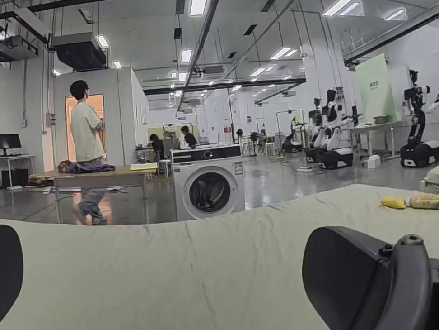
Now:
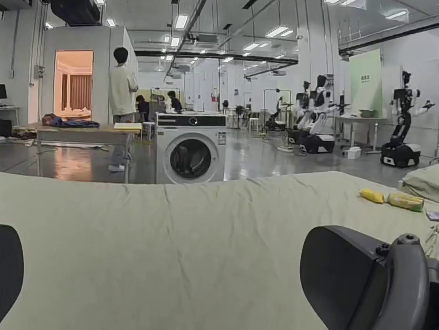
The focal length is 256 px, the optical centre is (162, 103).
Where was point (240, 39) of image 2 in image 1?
[246, 66]
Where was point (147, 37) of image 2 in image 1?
[154, 75]
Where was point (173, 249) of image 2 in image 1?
[198, 283]
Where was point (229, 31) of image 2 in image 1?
[234, 59]
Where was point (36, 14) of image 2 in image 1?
[44, 63]
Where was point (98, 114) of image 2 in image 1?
[113, 157]
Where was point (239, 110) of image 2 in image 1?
[253, 136]
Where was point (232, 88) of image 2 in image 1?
[244, 115]
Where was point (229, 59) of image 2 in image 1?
[238, 87]
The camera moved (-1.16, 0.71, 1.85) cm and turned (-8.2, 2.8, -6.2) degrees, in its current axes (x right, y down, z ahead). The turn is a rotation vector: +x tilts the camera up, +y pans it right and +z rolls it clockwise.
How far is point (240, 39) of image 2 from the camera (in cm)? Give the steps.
In image 1: (246, 66)
Lens distortion: too large to triangulate
Depth by eye ≈ 877.2 cm
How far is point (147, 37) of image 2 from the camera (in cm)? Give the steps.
In image 1: (154, 75)
Lens distortion: small
Without the rotation = (154, 75) rotated by (8.2, -2.8, 6.2) degrees = (146, 36)
Shift in x = 146 − 147 = -1 px, too small to triangulate
Depth by eye ≈ 886.8 cm
